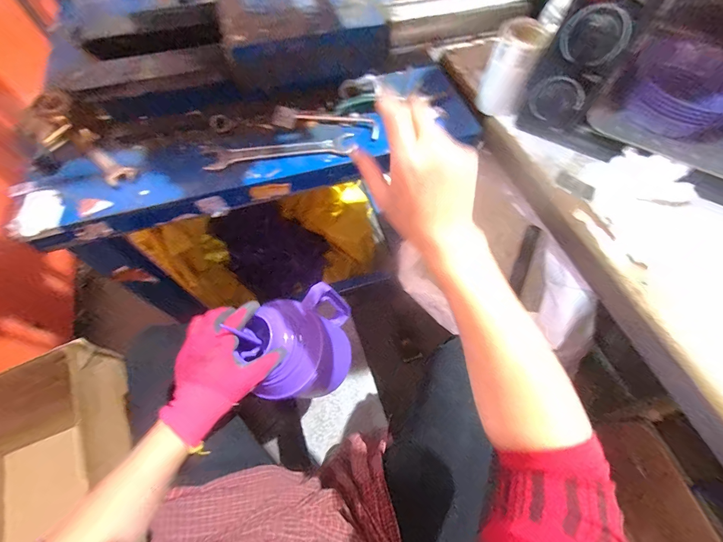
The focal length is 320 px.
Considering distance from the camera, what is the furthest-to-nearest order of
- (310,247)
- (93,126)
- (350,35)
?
(310,247) > (93,126) > (350,35)

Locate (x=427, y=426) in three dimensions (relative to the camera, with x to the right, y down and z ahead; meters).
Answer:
(0.101, 0.237, 0.490)

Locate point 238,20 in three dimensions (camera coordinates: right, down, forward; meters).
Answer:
(-0.154, -0.314, 0.404)

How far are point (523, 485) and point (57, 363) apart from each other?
2.521 ft

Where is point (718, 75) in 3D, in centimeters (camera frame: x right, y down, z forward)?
(48.3, -26.5, 43.8)

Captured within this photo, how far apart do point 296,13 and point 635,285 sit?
21.12 inches

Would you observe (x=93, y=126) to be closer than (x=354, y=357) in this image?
Yes

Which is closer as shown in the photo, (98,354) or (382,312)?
(98,354)

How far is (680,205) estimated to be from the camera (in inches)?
17.18

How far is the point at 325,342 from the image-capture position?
499 millimetres

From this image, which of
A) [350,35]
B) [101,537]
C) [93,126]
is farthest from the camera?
[93,126]

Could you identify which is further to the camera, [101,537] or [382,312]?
[382,312]

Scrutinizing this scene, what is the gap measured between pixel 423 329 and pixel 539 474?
2.521ft

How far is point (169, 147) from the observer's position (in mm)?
474

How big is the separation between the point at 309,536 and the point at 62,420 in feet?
2.703

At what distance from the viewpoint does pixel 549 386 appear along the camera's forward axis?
26.5cm

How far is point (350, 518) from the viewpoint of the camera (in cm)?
47.2

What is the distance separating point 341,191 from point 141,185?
21.64 inches

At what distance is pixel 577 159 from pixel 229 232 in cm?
87.4

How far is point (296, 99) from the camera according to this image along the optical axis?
0.471 meters

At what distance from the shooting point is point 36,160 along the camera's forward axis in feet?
1.469

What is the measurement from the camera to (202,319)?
0.410m

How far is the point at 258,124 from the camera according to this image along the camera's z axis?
1.609 feet
